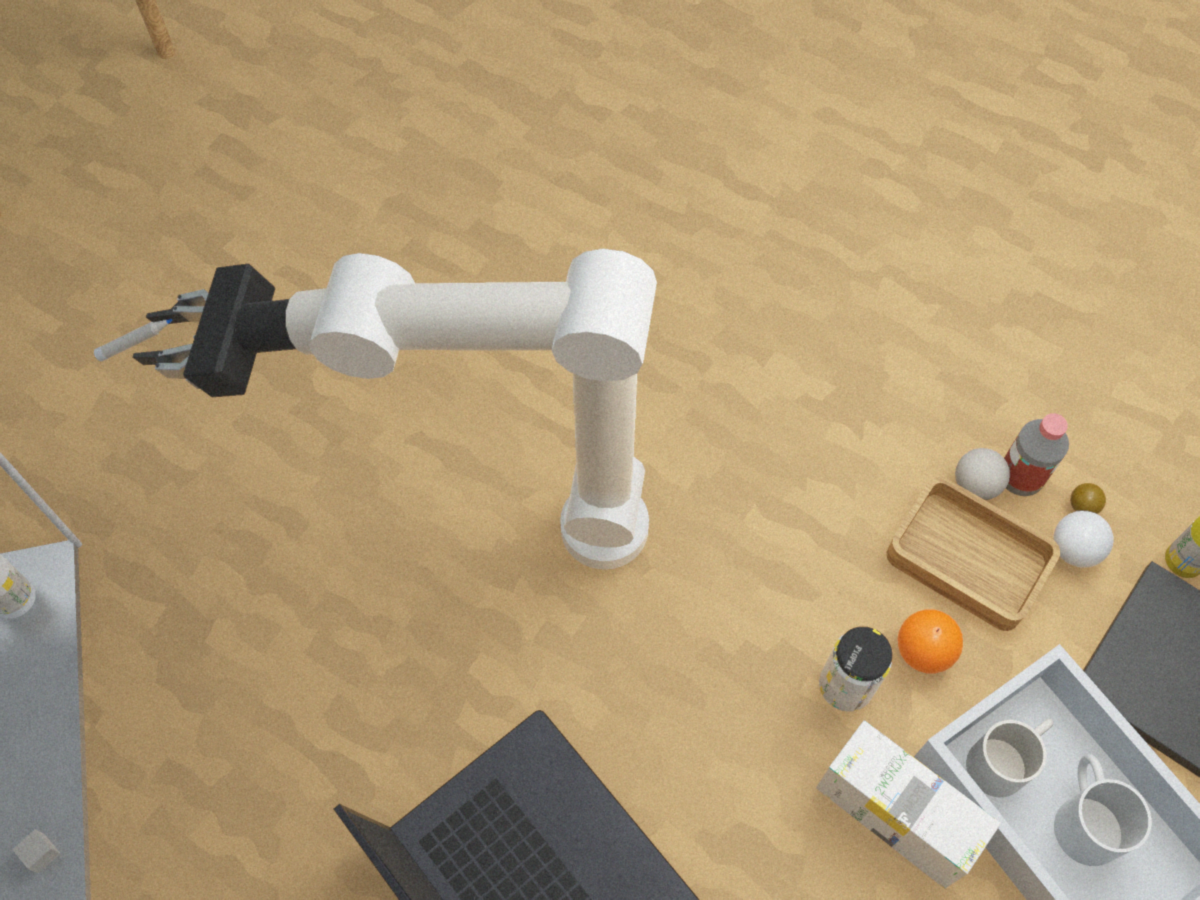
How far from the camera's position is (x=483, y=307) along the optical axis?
3.938 feet

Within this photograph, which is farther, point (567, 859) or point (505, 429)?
point (505, 429)

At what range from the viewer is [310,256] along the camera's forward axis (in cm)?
183.4

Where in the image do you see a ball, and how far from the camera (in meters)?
[1083,539], 1.560 meters

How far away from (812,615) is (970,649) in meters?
0.19

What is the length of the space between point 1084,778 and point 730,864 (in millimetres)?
416

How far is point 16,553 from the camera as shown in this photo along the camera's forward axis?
160.4cm

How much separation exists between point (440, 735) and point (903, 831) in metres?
0.54

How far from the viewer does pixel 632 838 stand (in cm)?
144.8

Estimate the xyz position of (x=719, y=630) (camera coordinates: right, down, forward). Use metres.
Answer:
(0.147, 0.222, 1.575)

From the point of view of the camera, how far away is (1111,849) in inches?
53.86

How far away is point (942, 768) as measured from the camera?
1.44 m

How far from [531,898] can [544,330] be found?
64.9 centimetres

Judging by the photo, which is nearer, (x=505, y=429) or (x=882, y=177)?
(x=505, y=429)

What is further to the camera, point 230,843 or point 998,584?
point 998,584

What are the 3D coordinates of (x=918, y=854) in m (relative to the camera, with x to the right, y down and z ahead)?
(0.350, 0.444, 1.409)

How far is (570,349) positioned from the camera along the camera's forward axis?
3.856 feet

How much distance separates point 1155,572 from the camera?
62.48 inches
